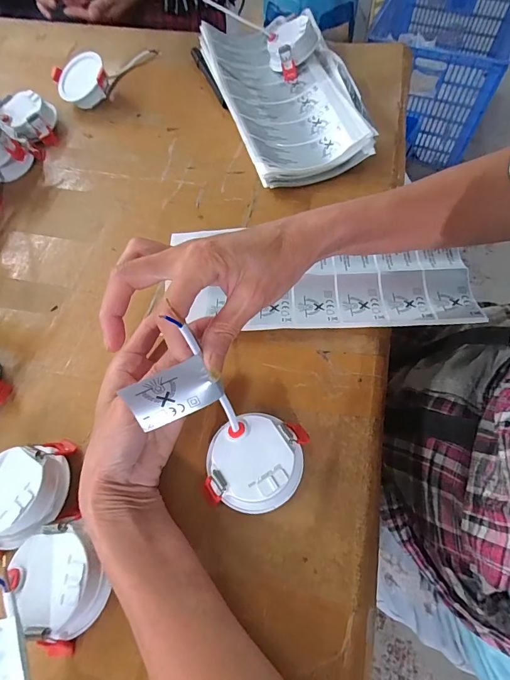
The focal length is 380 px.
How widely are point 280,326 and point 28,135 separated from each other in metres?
0.425

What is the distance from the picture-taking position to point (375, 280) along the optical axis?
370 mm

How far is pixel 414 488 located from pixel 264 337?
0.186m

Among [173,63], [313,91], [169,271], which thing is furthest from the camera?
[173,63]

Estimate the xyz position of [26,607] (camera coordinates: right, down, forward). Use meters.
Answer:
(-0.144, 0.168, 0.242)

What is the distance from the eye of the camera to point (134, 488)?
0.856 ft

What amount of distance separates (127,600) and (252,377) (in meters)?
0.180

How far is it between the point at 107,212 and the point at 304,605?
0.421m

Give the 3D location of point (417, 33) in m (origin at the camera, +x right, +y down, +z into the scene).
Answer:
(0.780, -1.465, 1.837)

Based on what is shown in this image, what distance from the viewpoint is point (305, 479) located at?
296 millimetres

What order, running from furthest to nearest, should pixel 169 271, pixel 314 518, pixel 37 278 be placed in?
pixel 37 278 > pixel 314 518 > pixel 169 271

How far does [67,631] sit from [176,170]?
45.2cm

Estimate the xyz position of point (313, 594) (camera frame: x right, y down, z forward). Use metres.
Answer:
(0.040, 0.173, 0.261)

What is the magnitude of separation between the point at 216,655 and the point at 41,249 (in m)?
0.401

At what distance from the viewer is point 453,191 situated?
0.281 meters

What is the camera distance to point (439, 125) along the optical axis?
1469 millimetres

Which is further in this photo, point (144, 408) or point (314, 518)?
point (314, 518)

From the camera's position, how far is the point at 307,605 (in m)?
0.259

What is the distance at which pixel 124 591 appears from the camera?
21.9cm

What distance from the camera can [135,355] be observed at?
11.15 inches

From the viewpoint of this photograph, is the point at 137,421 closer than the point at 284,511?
Yes

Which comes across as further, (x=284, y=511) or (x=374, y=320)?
(x=374, y=320)

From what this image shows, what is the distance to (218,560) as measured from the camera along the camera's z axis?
0.271m
